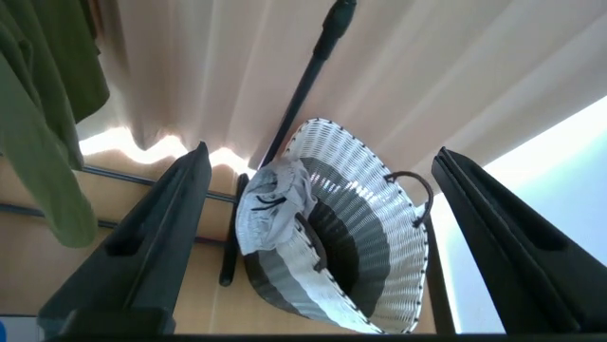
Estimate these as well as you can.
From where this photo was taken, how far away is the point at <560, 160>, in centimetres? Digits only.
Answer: 87.5
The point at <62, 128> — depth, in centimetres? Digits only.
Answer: 52.2
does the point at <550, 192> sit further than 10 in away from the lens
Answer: Yes.
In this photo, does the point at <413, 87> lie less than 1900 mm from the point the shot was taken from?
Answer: Yes.
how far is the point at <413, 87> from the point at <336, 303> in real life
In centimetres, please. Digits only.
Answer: 57.9
